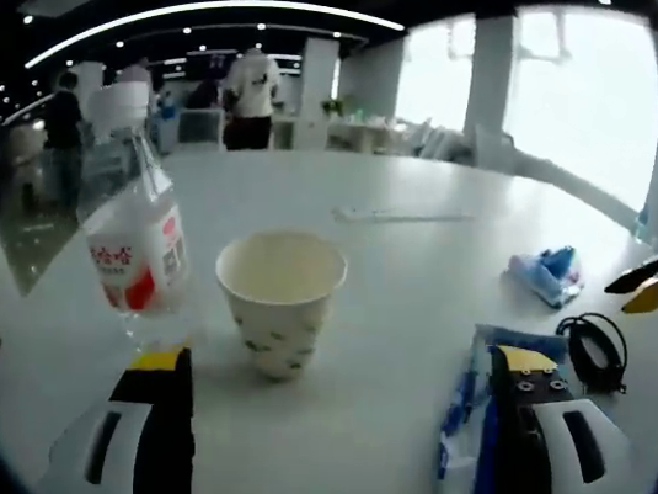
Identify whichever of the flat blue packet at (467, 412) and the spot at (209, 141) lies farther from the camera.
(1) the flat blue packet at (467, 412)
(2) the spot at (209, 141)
(2) the spot at (209, 141)
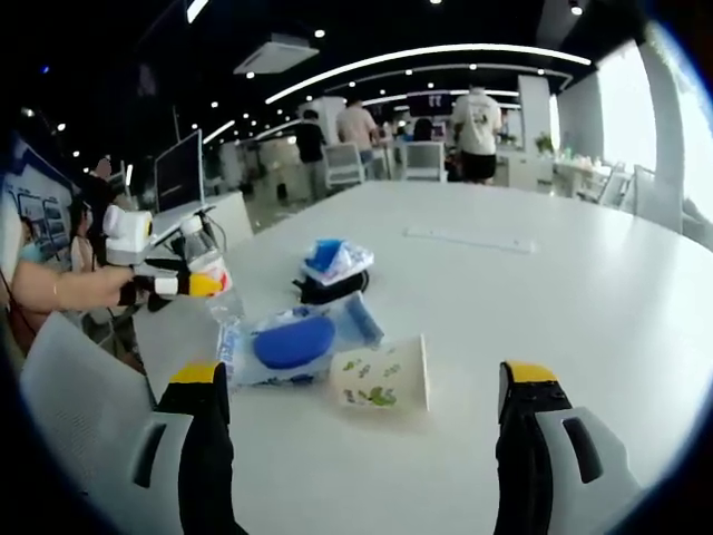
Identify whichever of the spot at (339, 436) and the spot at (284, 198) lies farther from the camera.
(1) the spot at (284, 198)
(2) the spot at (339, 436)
(1) the spot at (284, 198)
